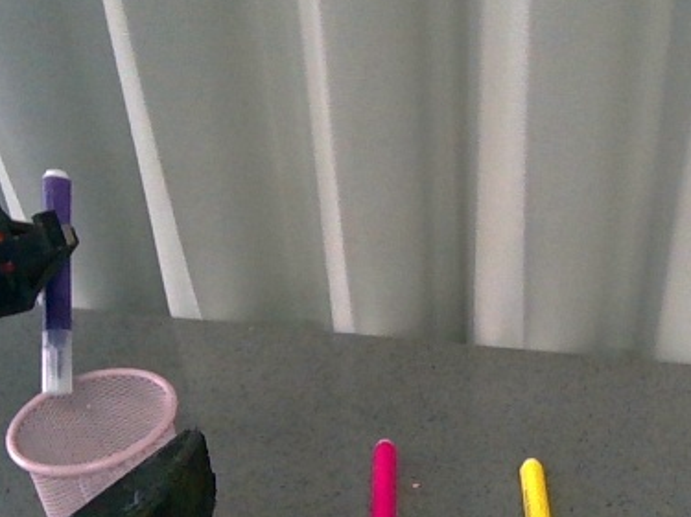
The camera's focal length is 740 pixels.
Tell me how far into the scene the point at (351, 497) sits, measured from the camera. Reply in plain English.
Answer:
It's roughly 0.494 m from the lens.
Depth reading at the point at (673, 43)? Reply in plain English.
Answer:
0.514 m, roughly.
Is the point at (282, 389) less than 0.3 m from the camera?
Answer:
No.
How far off is the point at (282, 389) from the point at (360, 210)? Reply in plain English.
Answer:
Roughly 0.161 m.
What distance separates the point at (601, 372) from the camera? Reply in plain English.
Answer:
The depth is 0.592 m.
